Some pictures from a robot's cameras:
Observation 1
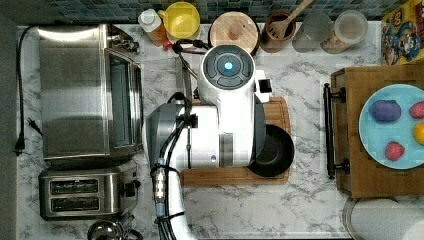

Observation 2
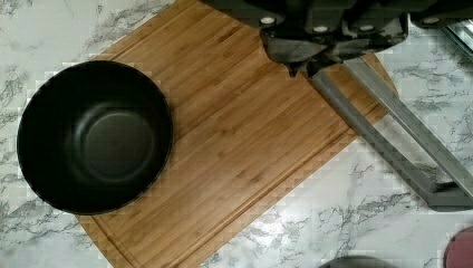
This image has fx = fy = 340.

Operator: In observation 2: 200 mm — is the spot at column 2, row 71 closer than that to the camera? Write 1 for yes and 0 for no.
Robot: 0
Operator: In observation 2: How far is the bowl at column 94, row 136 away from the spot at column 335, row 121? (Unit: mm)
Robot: 305 mm.
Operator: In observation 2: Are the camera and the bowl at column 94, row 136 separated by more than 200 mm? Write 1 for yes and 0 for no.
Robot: 1
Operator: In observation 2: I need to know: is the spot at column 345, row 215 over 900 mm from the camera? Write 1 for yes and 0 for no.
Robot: 0
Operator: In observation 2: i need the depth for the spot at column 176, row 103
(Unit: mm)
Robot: 447 mm.
